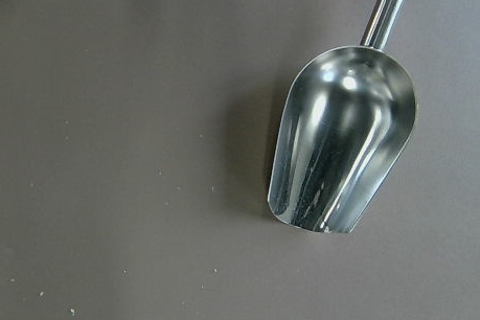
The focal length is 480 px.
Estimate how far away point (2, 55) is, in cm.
37.8
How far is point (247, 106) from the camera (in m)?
0.391
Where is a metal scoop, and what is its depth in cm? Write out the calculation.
Position in the image: (343, 142)
Opposite edges: (308, 62), (414, 93)
Apparent span = √((414 − 308)² + (93 − 62)²) = 110 px
Actual span ≈ 8.0 cm
Depth = focal length × actual span ÷ apparent span = 480 × 8.0 ÷ 110 = 34.9 cm
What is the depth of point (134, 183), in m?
0.379
